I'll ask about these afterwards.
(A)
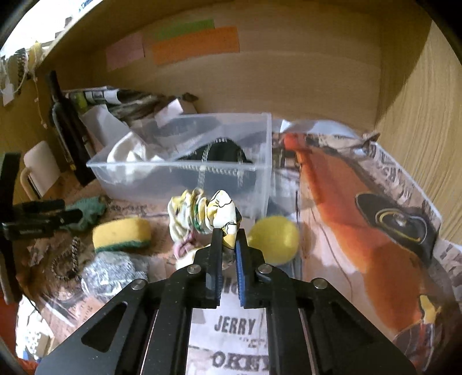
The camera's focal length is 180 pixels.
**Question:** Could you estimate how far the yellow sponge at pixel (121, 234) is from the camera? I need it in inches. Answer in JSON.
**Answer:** {"result_in": 6.0}

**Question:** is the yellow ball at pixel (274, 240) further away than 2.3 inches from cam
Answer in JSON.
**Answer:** {"result": true}

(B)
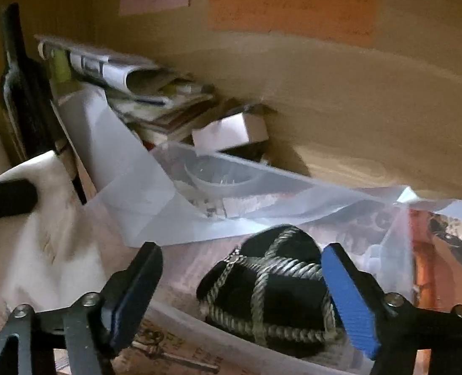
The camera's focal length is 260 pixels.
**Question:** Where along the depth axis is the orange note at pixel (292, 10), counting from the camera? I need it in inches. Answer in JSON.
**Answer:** {"result_in": 9.4}

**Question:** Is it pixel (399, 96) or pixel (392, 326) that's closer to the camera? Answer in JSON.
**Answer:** {"result": "pixel (392, 326)"}

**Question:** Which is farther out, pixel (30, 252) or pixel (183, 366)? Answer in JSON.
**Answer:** {"result": "pixel (183, 366)"}

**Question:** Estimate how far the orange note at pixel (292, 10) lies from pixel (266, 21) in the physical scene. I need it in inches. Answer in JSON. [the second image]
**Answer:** {"result_in": 1.4}

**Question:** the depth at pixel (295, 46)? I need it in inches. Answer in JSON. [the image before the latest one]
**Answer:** {"result_in": 9.7}

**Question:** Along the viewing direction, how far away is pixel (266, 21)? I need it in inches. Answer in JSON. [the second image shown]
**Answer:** {"result_in": 10.3}

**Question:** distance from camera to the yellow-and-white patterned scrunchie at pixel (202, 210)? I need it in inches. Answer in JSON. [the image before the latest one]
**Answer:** {"result_in": 5.3}

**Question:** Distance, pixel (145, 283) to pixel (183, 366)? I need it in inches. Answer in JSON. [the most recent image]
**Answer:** {"result_in": 4.9}

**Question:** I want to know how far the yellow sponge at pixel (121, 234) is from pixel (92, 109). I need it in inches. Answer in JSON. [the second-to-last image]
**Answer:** {"result_in": 12.5}

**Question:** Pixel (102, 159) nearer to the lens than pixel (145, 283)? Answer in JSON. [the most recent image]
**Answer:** {"result": false}

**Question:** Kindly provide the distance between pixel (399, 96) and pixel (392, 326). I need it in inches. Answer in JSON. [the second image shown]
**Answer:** {"result_in": 10.6}

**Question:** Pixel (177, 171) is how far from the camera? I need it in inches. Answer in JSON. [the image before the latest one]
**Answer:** {"result_in": 7.0}

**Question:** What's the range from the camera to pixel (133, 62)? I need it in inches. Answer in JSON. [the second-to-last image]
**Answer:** {"result_in": 12.9}

